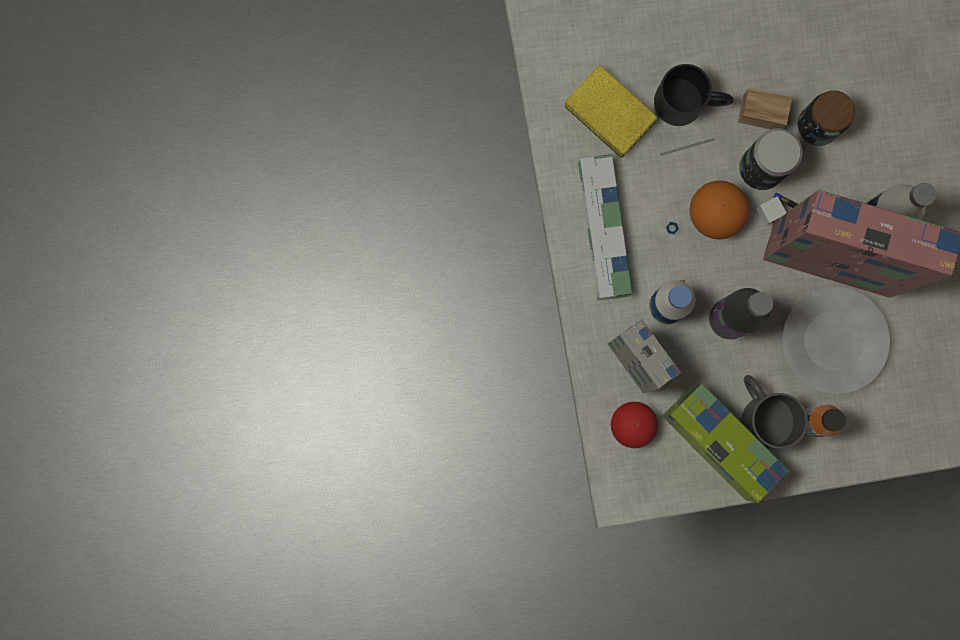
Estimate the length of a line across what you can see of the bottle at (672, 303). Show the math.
True size ≈ 5.2 cm
Opposite edges: (660, 287), (683, 317)
Size in the image = √((683 − 660)² + (317 − 287)²) = 38 px
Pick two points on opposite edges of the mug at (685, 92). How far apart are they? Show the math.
True size ≈ 8.6 cm
Opposite edges: (655, 107), (710, 81)
Size in the image = √((710 − 655)² + (107 − 81)²) = 61 px
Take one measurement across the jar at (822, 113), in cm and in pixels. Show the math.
True size ≈ 6.0 cm
Opposite edges: (811, 102), (841, 133)
Size in the image = √((841 − 811)² + (133 − 102)²) = 43 px
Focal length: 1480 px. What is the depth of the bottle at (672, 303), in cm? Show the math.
Distance from the camera = focal length × true size / size in the image = 1480 × 5.2 / 38 = 202.5 cm
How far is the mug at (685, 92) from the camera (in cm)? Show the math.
Distance from the camera = focal length × true size / size in the image = 1480 × 8.6 / 61 = 208.7 cm
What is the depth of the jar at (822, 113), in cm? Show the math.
Distance from the camera = focal length × true size / size in the image = 1480 × 6.0 / 43 = 206.5 cm
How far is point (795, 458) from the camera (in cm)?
211.0
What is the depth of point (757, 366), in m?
2.121
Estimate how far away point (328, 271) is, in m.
2.874
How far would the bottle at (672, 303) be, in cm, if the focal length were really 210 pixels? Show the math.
Distance from the camera = focal length × true size / size in the image = 210 × 5.2 / 38 = 28.7 cm
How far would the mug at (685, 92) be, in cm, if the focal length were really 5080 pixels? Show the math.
Distance from the camera = focal length × true size / size in the image = 5080 × 8.6 / 61 = 716.2 cm
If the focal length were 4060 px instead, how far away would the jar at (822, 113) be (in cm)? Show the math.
Distance from the camera = focal length × true size / size in the image = 4060 × 6.0 / 43 = 566.5 cm
